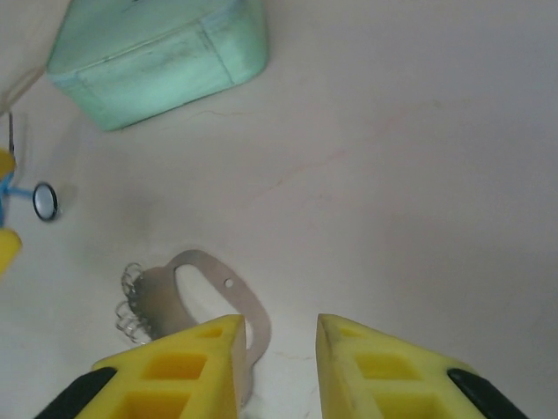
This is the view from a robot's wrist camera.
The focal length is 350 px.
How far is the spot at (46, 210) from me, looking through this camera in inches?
16
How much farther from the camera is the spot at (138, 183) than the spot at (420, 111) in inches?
3
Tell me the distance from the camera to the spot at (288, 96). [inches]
15
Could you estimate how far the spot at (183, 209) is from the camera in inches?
14
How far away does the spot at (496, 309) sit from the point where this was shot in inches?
9
